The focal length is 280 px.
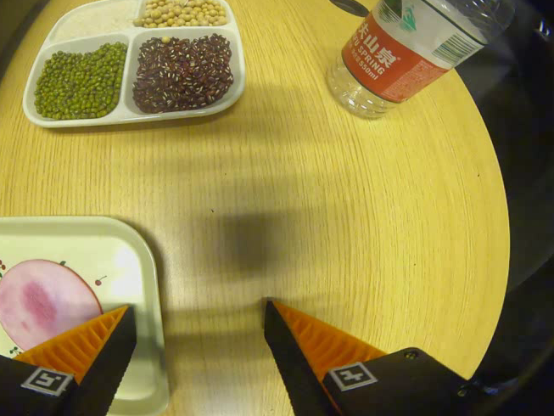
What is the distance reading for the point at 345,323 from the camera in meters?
0.165

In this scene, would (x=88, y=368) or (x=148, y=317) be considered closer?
(x=88, y=368)

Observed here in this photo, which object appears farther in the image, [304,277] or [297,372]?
[304,277]

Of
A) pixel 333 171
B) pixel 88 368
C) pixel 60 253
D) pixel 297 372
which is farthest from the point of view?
pixel 333 171

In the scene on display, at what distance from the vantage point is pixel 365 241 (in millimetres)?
176

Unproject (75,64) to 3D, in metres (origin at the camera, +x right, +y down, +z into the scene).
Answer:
(-0.133, -0.118, 0.125)

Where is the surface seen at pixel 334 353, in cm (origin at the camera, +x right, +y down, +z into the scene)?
(2.9, 6.8, 9.8)

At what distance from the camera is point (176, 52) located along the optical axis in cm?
14.4

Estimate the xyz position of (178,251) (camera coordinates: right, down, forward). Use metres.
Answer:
(-0.053, 0.028, 0.140)

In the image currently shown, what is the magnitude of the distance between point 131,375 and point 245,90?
0.226 m

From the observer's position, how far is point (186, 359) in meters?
0.131

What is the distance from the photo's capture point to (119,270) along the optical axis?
12.6 cm

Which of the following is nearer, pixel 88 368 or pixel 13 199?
pixel 88 368

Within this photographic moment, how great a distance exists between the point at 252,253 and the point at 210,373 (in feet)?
0.294

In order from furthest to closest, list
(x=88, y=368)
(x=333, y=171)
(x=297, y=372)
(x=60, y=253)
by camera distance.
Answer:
1. (x=333, y=171)
2. (x=60, y=253)
3. (x=297, y=372)
4. (x=88, y=368)

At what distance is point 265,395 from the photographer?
142 mm

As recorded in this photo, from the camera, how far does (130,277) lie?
12.7 cm

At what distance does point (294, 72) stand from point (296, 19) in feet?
0.290

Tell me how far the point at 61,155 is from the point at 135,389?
0.590ft

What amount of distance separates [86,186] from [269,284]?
5.01 inches

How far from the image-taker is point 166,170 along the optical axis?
0.145 meters

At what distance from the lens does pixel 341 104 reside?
0.187 metres

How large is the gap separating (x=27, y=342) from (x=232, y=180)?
0.600ft
